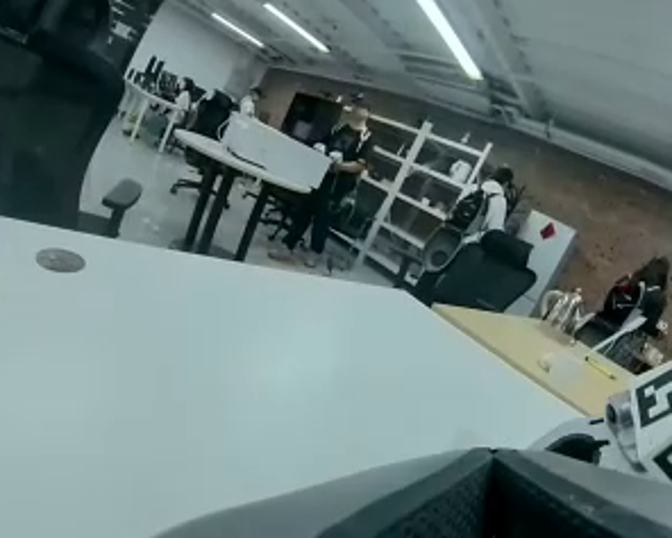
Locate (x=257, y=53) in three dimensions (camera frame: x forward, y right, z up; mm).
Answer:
(6288, -1702, 3936)

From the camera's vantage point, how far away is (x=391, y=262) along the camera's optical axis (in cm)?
422.1

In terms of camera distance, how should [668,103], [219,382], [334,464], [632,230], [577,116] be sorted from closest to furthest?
[334,464]
[219,382]
[668,103]
[632,230]
[577,116]

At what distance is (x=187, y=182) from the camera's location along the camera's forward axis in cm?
391.6

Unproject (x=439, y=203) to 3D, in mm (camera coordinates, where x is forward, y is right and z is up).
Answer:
(4020, 1199, 816)

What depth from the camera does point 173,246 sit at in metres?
2.53

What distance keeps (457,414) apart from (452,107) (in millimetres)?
5009

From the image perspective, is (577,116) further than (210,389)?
Yes

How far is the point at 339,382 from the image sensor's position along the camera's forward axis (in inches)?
15.61

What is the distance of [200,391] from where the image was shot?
11.96 inches

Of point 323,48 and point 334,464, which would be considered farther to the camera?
point 323,48

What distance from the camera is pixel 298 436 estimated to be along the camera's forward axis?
29.2 centimetres

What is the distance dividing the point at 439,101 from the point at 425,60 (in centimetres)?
76.9

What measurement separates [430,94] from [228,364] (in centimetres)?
517.4

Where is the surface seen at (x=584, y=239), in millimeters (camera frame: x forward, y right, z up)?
(3088, 2671, 372)

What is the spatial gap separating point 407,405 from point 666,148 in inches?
160.78

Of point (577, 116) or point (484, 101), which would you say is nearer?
point (577, 116)

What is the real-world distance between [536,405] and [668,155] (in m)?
3.95

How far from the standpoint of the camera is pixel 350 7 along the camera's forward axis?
12.278 ft

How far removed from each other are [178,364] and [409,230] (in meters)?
4.08

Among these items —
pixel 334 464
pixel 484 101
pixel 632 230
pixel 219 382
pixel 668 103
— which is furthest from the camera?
pixel 484 101

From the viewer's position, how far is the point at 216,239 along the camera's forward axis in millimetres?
3082

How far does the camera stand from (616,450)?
7.47 inches
